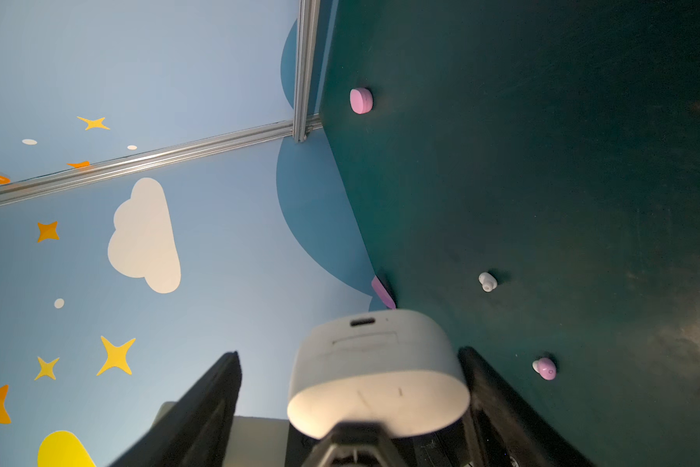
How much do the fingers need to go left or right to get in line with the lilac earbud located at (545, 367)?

Right: 22.3 cm

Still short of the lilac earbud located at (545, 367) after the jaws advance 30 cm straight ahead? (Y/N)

N

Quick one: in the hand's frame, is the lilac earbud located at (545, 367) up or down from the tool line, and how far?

Down: 17.9 cm

